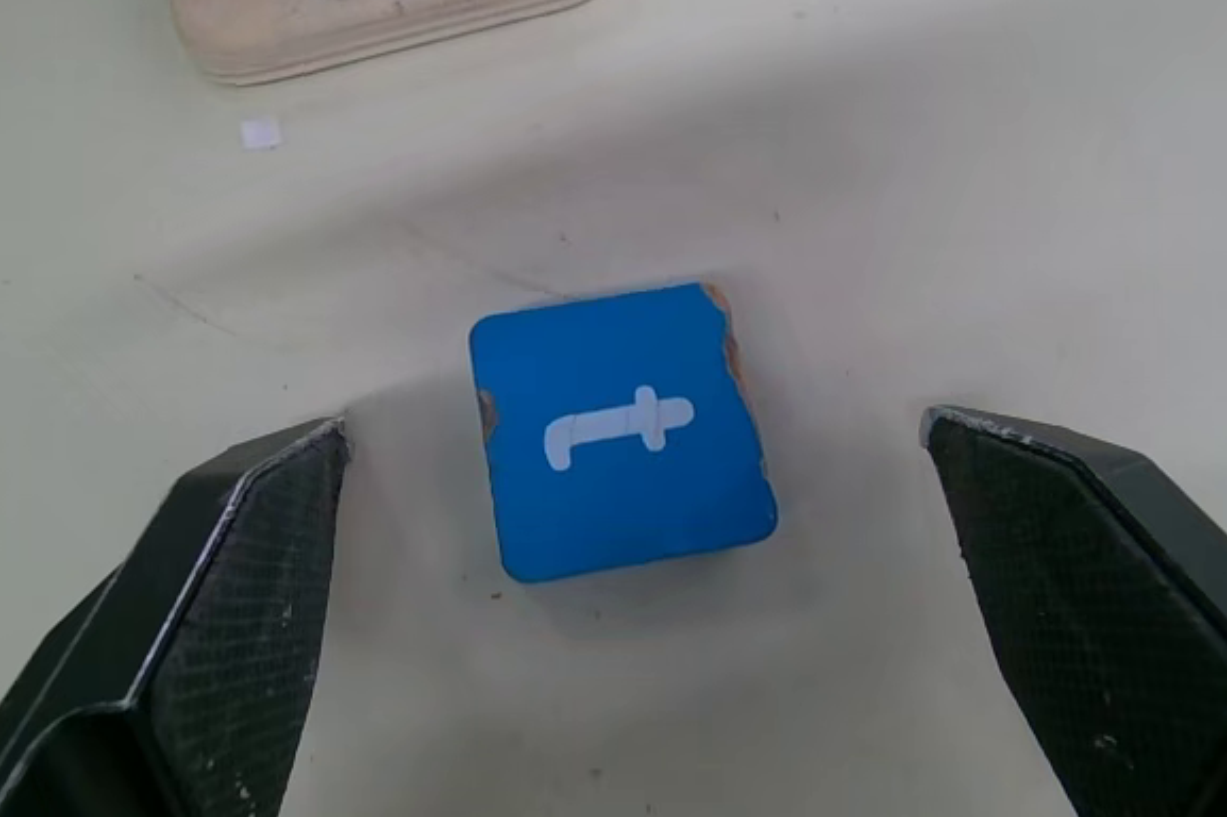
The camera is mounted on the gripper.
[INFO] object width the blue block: 3.0 cm.
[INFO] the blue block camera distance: 9.4 cm.
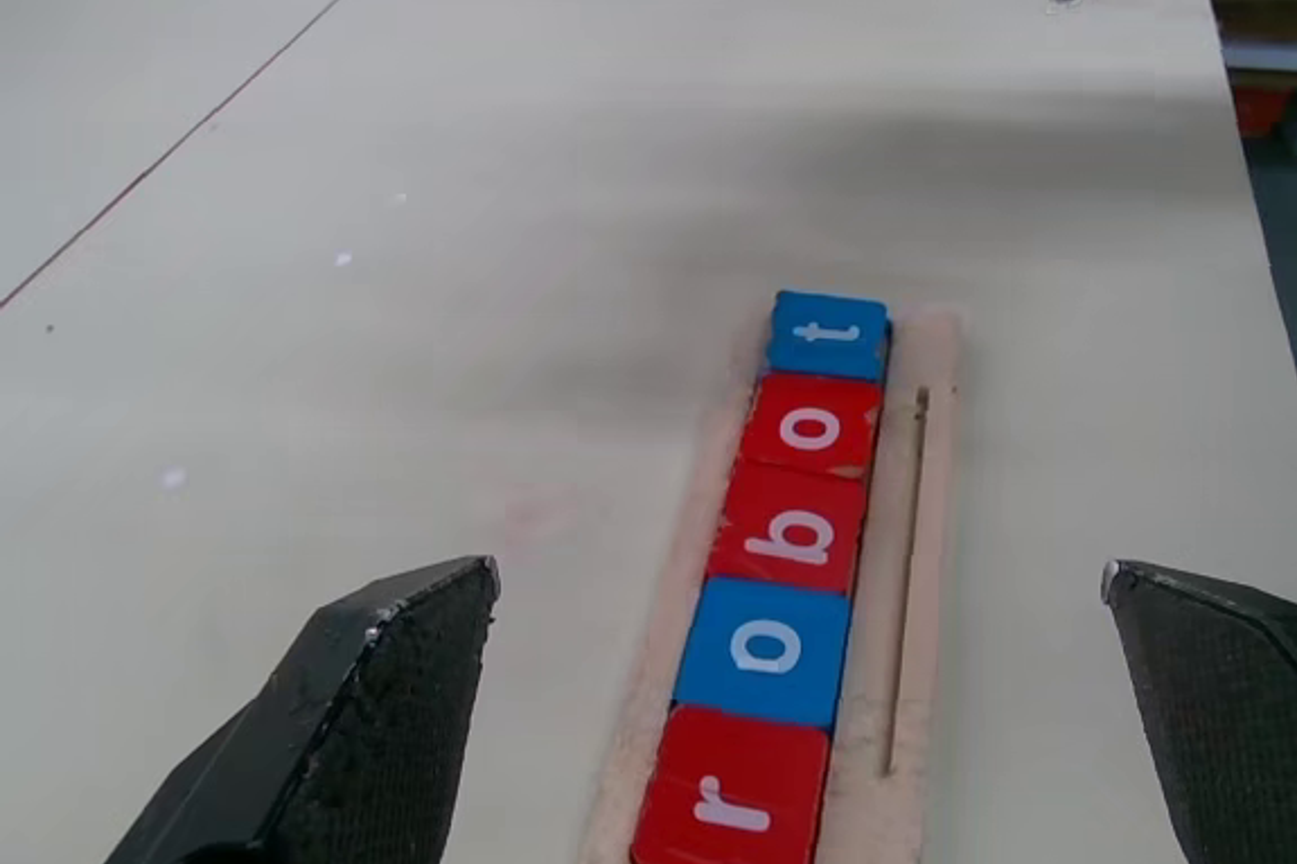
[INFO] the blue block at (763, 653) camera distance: 17.6 cm.
